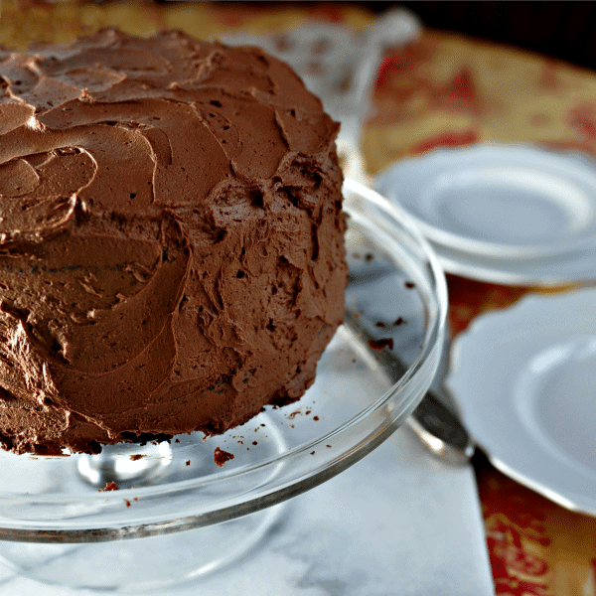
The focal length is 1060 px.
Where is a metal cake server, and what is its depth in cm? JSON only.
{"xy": [427, 410], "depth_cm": 64.4}
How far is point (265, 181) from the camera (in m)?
0.522
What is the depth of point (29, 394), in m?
0.516
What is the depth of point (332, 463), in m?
0.515
